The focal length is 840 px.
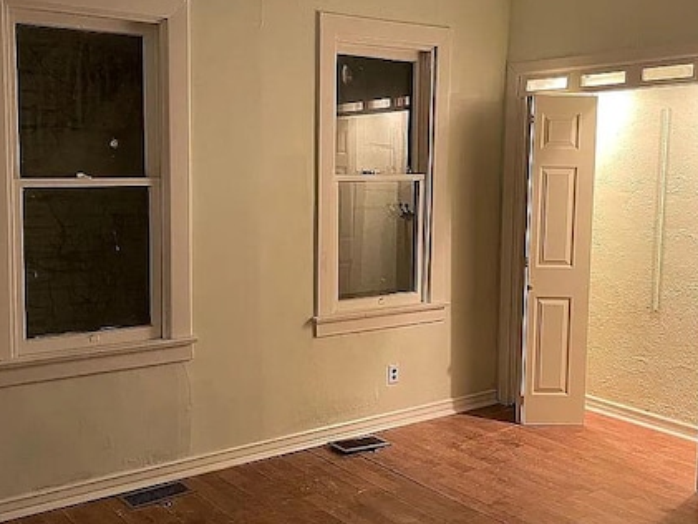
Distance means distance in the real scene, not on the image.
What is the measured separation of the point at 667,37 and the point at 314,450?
2877 mm

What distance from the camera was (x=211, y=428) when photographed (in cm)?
425

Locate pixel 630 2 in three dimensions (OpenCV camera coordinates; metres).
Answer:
(1.52, -1.40, 4.55)

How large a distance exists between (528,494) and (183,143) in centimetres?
234

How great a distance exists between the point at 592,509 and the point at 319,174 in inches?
83.9

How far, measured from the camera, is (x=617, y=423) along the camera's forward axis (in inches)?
204

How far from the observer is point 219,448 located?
4289mm

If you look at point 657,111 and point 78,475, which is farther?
point 657,111

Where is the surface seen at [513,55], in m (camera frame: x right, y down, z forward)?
(1.03, -1.29, 5.27)

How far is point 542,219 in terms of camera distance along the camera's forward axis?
4.95m

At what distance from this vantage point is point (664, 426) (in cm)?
502

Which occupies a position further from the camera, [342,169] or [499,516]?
[342,169]

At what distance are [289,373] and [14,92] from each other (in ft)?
6.53

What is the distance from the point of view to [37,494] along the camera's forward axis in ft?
12.3

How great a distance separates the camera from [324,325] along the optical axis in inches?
181

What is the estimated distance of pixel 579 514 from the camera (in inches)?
151

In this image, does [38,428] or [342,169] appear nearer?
[38,428]

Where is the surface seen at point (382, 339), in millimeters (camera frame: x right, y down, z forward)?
(192, 448, 4907)

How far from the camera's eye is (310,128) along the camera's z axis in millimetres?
4444

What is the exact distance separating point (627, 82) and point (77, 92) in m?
2.89

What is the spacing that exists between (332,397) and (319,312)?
50cm
